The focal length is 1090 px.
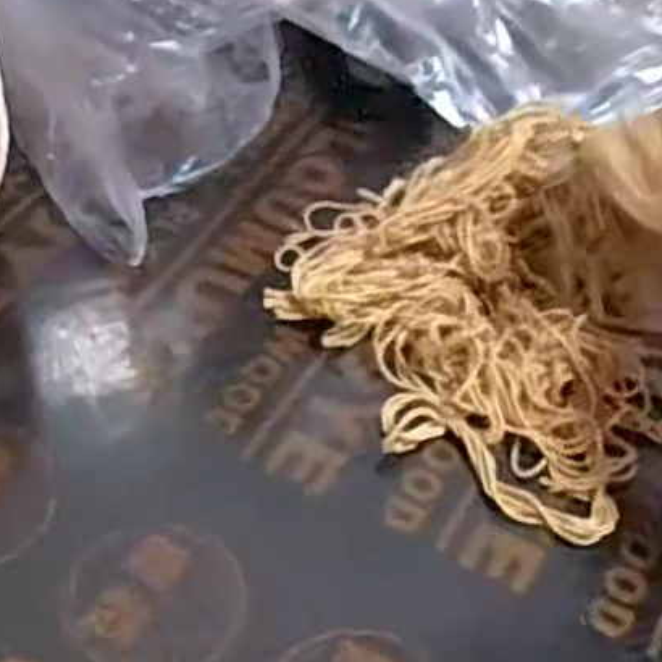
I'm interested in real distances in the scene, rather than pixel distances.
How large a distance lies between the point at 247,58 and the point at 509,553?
32.0 centimetres

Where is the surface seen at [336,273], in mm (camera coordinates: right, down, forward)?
(2, -25, 485)

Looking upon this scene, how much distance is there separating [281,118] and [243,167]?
69 millimetres

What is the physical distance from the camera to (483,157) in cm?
49.7

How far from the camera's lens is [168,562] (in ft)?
1.264

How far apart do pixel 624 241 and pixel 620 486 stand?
0.101 metres

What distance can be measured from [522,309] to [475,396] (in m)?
0.047

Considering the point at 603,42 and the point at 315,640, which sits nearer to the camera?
the point at 315,640

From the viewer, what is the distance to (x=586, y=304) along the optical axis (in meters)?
0.471

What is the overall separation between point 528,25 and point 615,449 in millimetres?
242

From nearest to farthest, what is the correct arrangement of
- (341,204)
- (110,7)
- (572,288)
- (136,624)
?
(136,624) → (572,288) → (341,204) → (110,7)

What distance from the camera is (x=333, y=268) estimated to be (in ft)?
1.602

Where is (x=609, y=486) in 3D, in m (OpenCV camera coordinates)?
(0.108, 0.061, 0.429)

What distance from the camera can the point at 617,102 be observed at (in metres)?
0.582

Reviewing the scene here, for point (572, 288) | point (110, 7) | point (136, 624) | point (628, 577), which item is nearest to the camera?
point (136, 624)

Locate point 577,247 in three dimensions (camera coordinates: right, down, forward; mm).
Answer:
(103, -34, 468)

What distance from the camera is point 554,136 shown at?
515 mm

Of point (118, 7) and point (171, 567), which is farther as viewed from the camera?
point (118, 7)

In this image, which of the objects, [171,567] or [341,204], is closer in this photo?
[171,567]

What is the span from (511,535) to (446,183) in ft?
0.550

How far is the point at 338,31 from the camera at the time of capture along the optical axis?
57.8 cm

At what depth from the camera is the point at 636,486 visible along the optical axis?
438 mm

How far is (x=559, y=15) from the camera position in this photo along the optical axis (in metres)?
0.577
